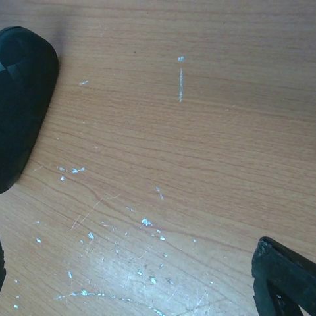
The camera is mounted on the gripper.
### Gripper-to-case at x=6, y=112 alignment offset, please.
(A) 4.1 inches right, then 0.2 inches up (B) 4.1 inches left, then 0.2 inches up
B

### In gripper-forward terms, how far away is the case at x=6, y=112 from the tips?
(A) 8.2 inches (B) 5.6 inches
B

